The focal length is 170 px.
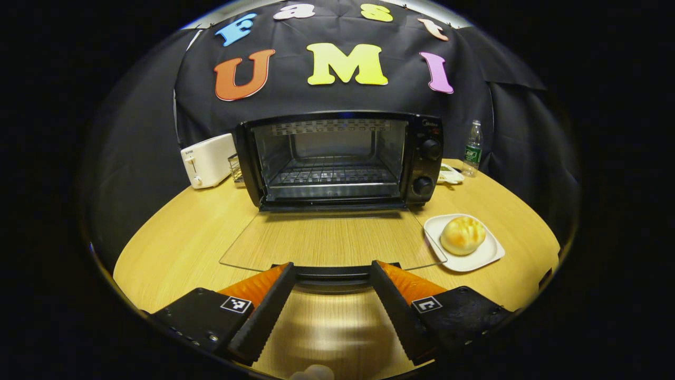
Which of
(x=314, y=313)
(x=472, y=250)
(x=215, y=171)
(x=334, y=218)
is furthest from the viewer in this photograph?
(x=215, y=171)

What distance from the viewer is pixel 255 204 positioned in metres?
0.28

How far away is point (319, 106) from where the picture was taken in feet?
1.76

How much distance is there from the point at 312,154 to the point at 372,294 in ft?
1.15

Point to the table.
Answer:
(174,248)

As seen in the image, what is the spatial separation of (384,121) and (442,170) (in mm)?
314

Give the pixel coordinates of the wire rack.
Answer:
(329, 174)

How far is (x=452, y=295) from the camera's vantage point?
61 millimetres

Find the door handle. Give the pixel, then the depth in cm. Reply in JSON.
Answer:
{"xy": [332, 273], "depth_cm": 14.2}

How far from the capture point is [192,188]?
0.41 metres

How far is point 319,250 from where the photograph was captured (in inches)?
8.30

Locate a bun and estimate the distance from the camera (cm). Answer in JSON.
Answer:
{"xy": [463, 235], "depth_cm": 17.2}

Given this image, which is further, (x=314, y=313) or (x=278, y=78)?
(x=278, y=78)

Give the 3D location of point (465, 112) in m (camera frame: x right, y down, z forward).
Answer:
(0.646, -0.457, 0.544)

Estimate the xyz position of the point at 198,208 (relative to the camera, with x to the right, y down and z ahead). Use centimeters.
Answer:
(-33.1, 3.9, 30.6)

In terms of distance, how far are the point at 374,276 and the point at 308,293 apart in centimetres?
8.2

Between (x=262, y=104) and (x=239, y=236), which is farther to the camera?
(x=262, y=104)

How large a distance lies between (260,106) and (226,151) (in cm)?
24.3

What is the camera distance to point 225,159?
0.44 m

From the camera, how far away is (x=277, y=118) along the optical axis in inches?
7.87

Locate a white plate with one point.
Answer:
[488,256]

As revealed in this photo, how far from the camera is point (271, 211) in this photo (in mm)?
295
